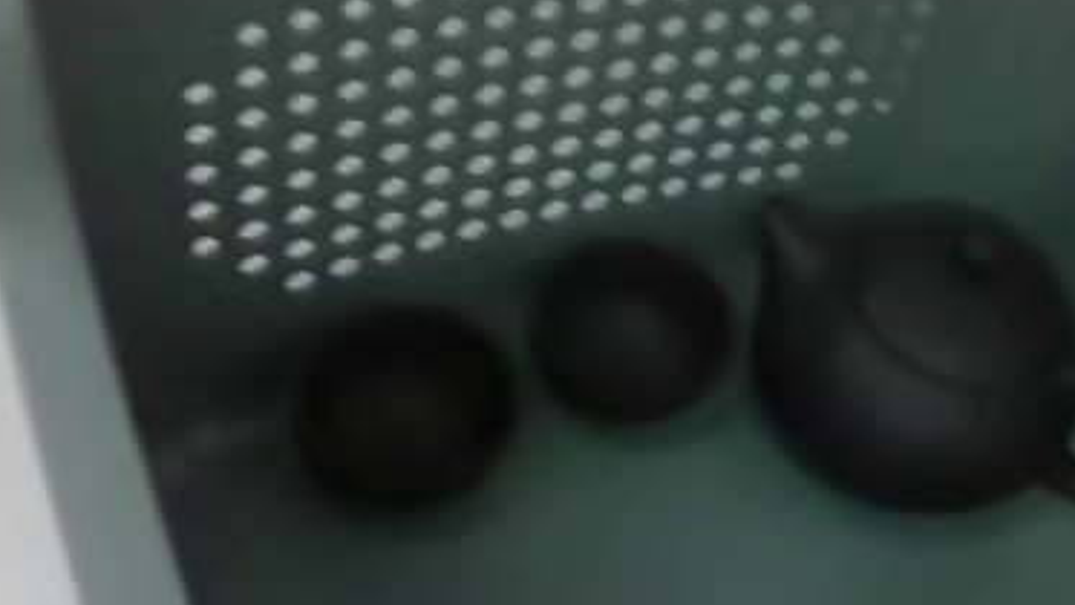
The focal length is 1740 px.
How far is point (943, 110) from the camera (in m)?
0.42
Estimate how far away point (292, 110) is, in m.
0.34
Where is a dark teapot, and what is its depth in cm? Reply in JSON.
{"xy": [923, 378], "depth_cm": 39.3}
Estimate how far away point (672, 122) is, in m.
0.40
